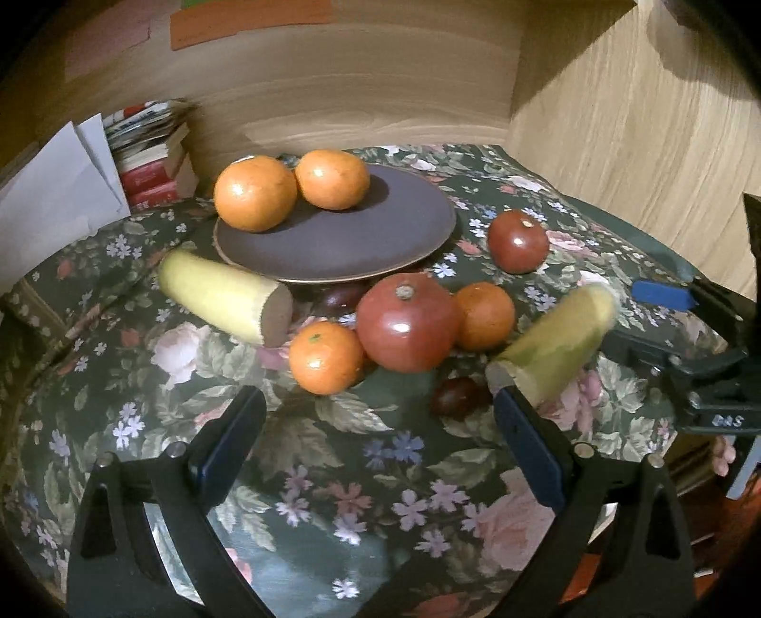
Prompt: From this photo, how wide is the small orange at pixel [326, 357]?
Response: 0.032m.

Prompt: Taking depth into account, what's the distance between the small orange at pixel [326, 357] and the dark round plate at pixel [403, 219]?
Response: 0.155m.

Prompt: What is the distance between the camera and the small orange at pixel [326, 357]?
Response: 0.120m.

